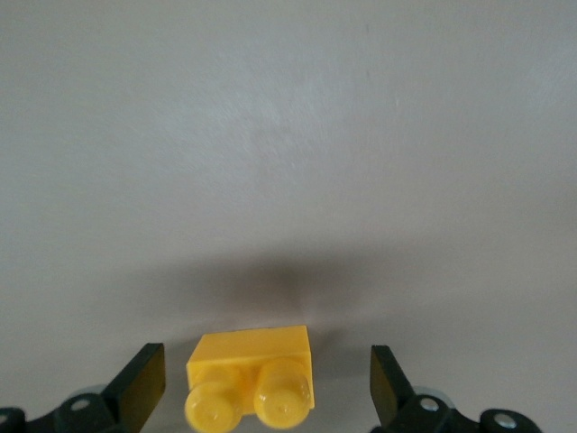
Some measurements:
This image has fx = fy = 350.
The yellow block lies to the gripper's left.
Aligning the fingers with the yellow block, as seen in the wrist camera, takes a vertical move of 0.5 in down.
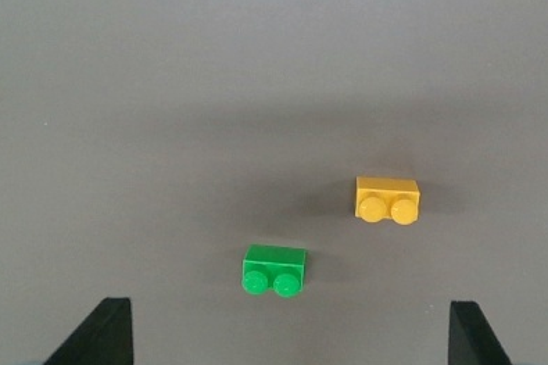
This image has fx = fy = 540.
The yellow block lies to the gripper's right.
